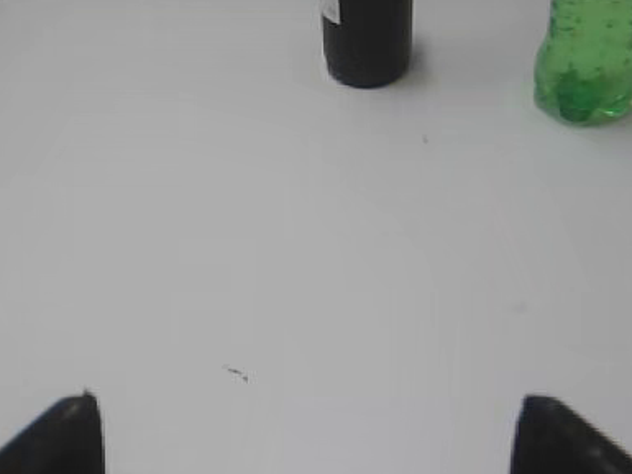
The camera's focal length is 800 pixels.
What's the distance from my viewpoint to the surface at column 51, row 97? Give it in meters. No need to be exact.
0.56 meters.
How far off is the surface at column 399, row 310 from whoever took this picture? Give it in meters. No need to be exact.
0.42 meters.
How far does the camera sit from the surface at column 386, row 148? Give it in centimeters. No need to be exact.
51 centimeters.
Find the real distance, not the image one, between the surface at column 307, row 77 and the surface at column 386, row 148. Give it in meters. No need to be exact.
0.09 meters.
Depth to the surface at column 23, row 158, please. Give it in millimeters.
516 millimeters.
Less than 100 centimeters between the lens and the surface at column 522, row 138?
Yep.
